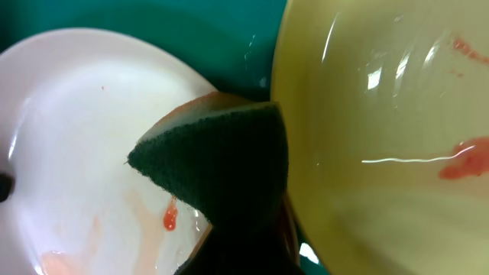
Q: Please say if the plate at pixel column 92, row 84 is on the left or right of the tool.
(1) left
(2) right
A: 1
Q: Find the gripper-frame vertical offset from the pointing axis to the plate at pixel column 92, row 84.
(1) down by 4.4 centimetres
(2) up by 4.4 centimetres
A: 2
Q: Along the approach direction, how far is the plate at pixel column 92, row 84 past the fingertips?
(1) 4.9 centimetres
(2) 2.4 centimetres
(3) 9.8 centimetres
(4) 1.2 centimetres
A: 1
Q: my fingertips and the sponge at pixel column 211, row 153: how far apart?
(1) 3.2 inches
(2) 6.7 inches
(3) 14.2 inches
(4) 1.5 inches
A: 4
